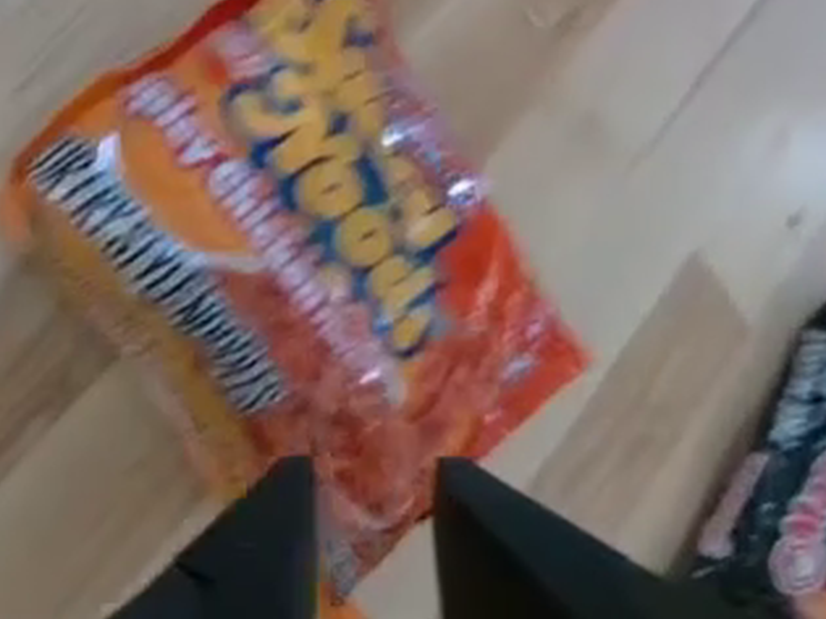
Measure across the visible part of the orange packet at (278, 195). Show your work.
Actual size ≈ 13.0 cm
Edges: (166, 48), (480, 458)
Apparent size = √((480 - 166)² + (458 - 48)²) = 516 px
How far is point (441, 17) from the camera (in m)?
0.253
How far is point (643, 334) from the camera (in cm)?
30.4
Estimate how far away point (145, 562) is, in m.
0.222
